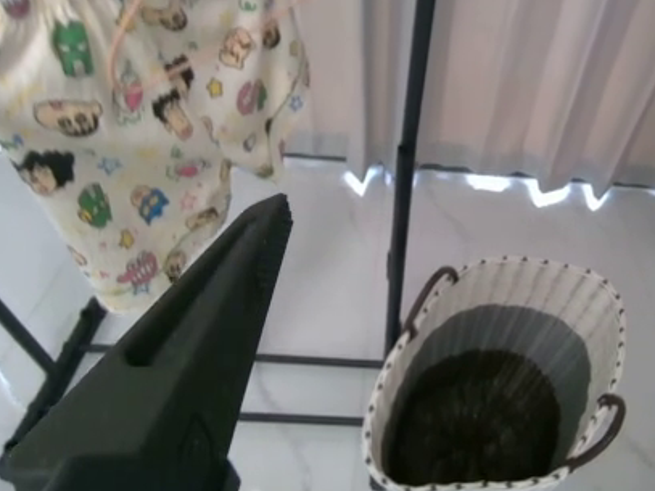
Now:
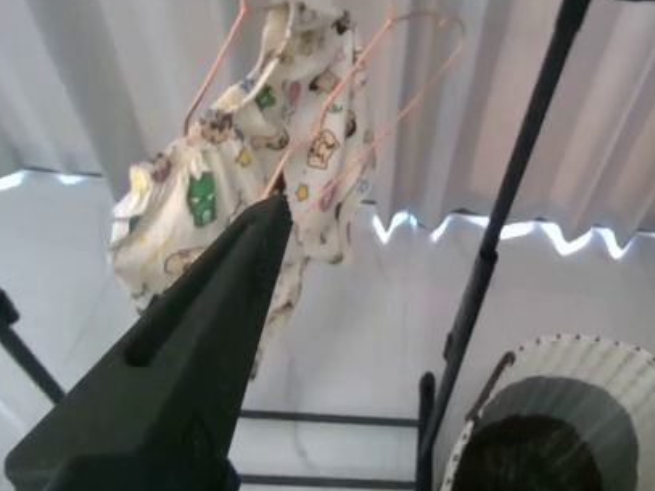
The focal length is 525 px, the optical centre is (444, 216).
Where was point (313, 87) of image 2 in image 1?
out of view
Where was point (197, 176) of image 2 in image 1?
[64, 22]
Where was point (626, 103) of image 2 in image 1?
[588, 40]
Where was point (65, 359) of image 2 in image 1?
[37, 305]
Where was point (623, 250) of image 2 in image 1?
[600, 201]
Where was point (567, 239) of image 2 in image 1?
[542, 191]
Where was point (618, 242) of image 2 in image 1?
[595, 194]
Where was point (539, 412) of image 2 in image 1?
[498, 346]
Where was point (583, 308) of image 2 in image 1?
[558, 258]
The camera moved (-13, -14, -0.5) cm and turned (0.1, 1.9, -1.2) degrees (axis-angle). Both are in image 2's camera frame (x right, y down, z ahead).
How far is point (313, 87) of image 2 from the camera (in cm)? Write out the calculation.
In image 1: out of view, so can't triangulate
Estimated depth: about 60.1 cm
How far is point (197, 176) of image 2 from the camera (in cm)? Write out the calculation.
In image 1: (64, 22)
Lens distortion: small
Corrected for the turn = (64, 22) rotated by (-0.1, -1.9, 1.2) degrees = (41, 10)
Shift in y = 10 - 176 = -166 px
Pixels from centre = 10 - 216 = -206 px
Depth = (focal length * move down - pixels from centre * move ahead) / shift = (525 * (-14) - (-206) * (-0.5)) / (-166) = (-7350 - 103) / (-166) = -7453 / (-166) = 44.9 cm
